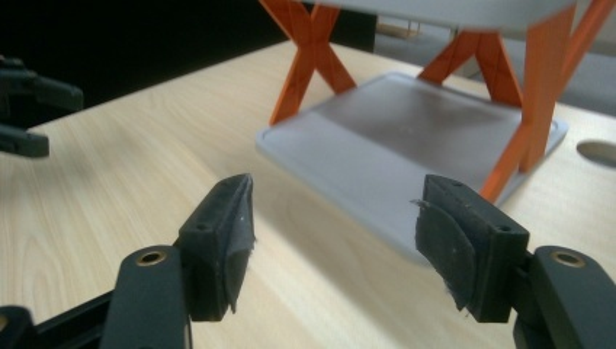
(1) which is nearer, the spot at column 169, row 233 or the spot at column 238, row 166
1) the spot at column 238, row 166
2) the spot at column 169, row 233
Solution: 2
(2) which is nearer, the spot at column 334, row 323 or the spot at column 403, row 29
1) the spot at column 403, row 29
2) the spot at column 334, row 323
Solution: 2
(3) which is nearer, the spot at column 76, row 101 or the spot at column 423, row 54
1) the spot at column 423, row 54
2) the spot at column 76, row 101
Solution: 2
